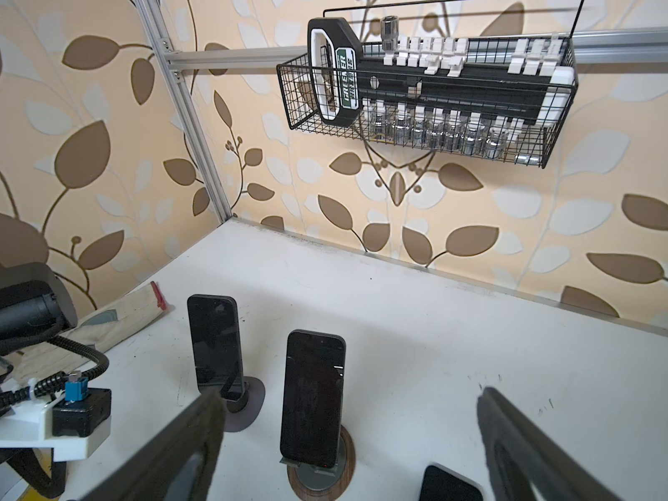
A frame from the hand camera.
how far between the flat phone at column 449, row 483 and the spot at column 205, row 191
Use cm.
89.9 cm
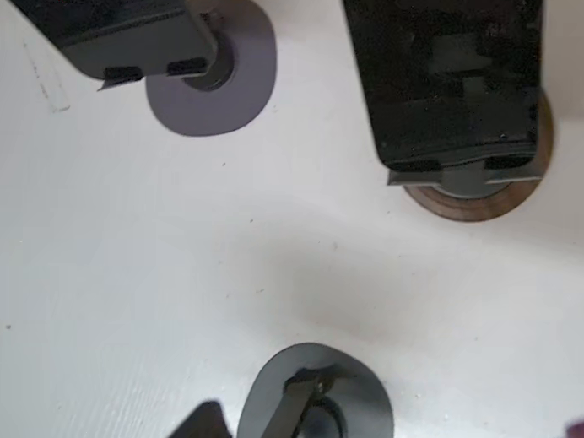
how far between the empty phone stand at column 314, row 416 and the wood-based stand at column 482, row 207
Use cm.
13.4 cm
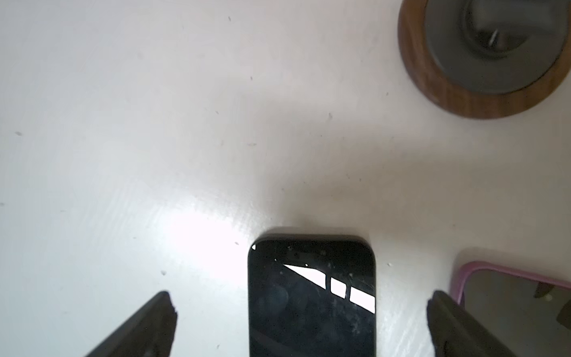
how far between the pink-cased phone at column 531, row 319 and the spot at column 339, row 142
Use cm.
13.5 cm
